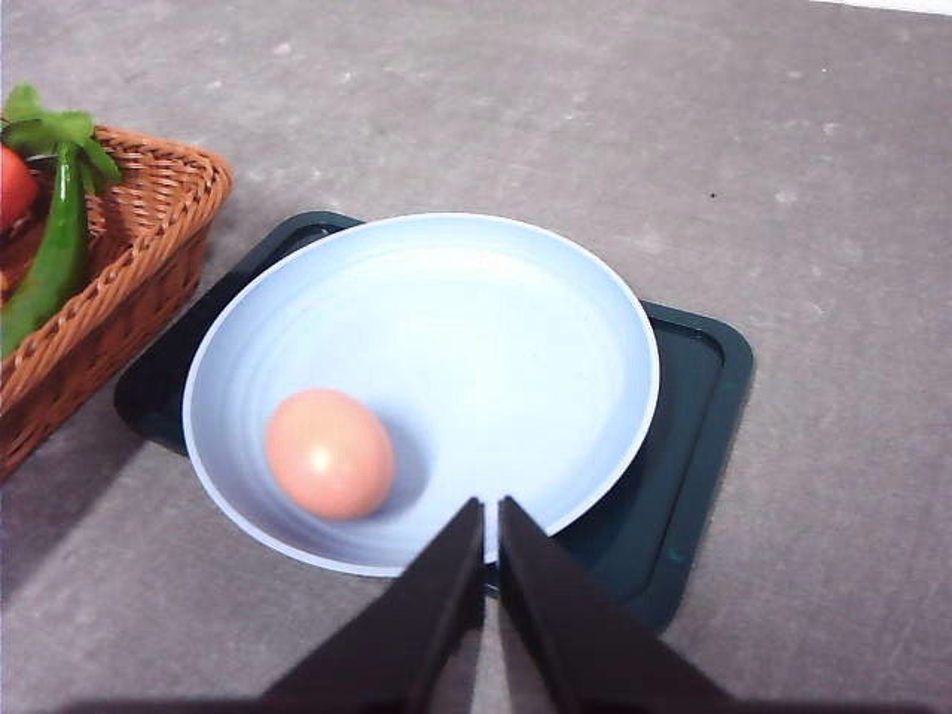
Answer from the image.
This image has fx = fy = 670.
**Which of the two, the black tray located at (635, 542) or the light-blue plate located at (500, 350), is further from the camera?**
The light-blue plate.

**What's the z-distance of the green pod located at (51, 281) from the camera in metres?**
0.32 m.

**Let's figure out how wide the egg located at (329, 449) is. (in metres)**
0.05 m.

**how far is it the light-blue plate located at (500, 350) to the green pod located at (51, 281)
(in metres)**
0.21 m.

